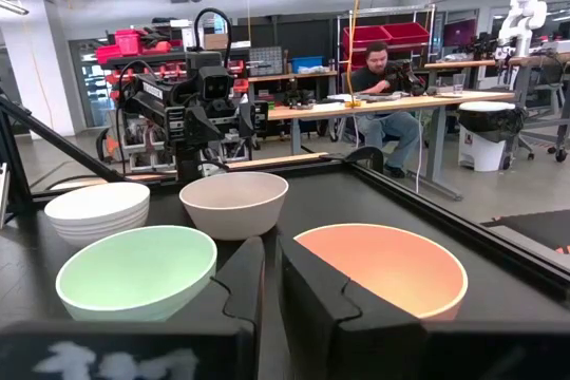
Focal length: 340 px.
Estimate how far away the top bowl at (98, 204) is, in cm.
47.1
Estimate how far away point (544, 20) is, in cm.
275.2
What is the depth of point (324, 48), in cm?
418.7
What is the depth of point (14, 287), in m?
0.435
